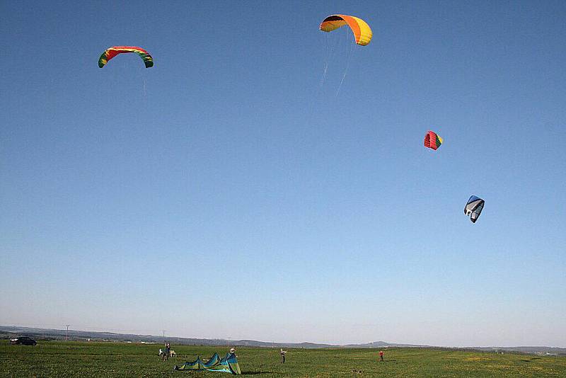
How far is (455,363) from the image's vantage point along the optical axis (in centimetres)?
5384

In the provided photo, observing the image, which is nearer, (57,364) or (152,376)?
(152,376)

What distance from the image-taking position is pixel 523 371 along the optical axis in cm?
4262

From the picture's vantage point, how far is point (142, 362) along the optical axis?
145 feet

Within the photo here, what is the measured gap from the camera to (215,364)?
34375 mm

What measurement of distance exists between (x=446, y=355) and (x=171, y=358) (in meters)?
45.0

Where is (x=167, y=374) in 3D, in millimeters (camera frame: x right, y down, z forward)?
(-7894, 12625, 32062)

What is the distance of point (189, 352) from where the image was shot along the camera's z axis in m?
79.2

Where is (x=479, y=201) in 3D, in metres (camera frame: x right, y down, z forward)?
(16.87, 1.06, 40.38)

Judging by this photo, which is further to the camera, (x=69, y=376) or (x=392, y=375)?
(x=392, y=375)

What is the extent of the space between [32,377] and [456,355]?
215 feet

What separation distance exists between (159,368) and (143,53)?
2399 cm

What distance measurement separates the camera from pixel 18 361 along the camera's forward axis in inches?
1510

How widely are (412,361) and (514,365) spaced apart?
11.7 m

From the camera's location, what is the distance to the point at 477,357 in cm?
6956

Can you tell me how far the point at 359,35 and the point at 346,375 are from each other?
24.5m

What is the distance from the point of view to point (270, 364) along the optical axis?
45750 mm

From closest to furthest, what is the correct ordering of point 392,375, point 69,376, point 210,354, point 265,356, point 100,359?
point 69,376 → point 392,375 → point 100,359 → point 265,356 → point 210,354

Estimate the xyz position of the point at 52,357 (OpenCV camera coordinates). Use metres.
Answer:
(-23.02, 16.80, 46.97)

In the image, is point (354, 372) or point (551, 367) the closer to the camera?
point (354, 372)

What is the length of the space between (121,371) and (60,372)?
437cm

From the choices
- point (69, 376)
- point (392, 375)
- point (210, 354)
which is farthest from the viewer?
point (210, 354)

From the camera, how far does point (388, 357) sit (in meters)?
68.2
